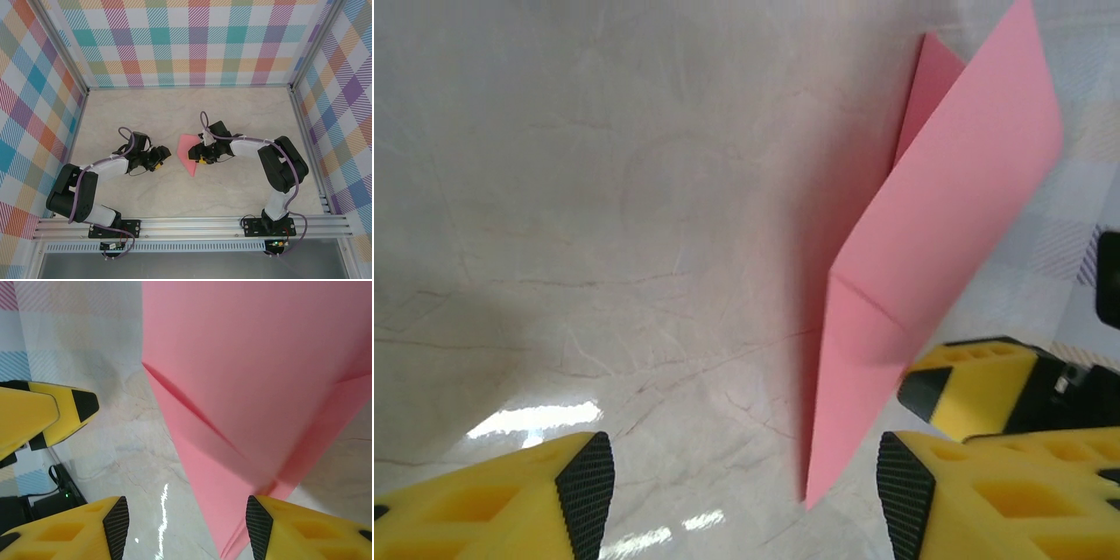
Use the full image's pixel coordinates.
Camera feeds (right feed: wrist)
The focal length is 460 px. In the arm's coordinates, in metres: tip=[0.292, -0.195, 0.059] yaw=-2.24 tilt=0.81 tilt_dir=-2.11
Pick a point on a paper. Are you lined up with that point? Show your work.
Paper: pixel (934, 234)
Spot straight below the gripper: (628, 377)
Offset right in the picture ≈ 0.150 m
Offset up in the picture ≈ 0.012 m
Picture right, in the arm's axes = (cos(yaw), sin(yaw)) = (cos(-2.24), sin(-2.24)) = (-0.620, -0.784)
Picture up, in the arm's axes = (-sin(yaw), cos(yaw)) = (0.784, -0.620)
Move = offset right × picture right + offset up × picture up = 0.150 × (-0.620, -0.784) + 0.012 × (0.784, -0.620) = (-0.084, -0.125) m
Target = tip + move = (0.292, -0.195) + (-0.084, -0.125) = (0.208, -0.320) m
Length of the move = √((-0.084)² + (-0.125)²) = 0.151 m
Lined up (within 0.02 m)? 0.151 ≥ 0.02, so no
